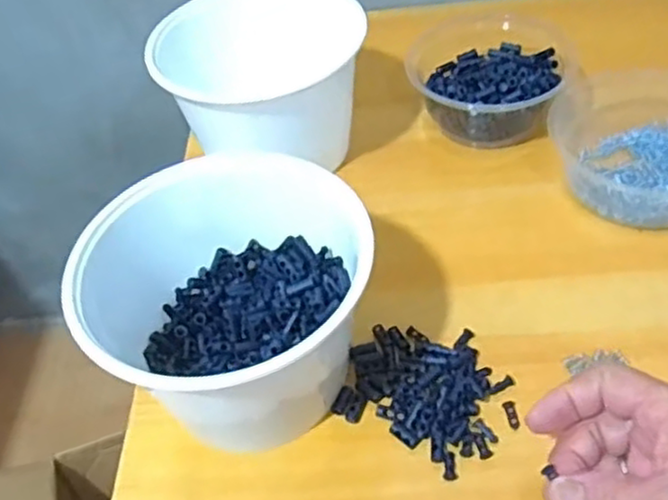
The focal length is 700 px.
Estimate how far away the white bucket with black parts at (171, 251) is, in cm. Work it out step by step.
Edge pixels: (62, 281), (368, 281)
Actual span ≈ 18.6 cm
Apparent span = 368 − 62 = 306 px
Distance = focal length × actual span ÷ apparent span = 700 × 18.6 ÷ 306 = 42.5 cm
